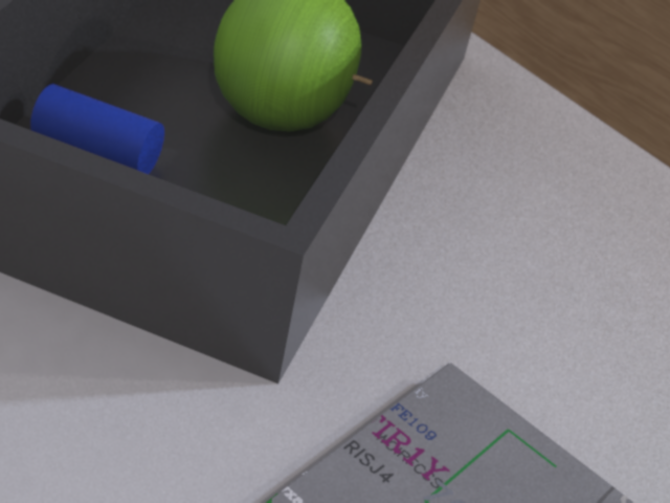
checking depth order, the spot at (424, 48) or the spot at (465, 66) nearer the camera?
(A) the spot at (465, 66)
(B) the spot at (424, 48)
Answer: B
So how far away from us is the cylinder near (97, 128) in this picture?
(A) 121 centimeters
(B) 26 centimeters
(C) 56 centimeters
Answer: C
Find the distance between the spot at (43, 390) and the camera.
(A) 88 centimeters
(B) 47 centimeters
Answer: B
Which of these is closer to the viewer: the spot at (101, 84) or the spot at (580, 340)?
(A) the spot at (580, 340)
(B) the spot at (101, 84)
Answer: A
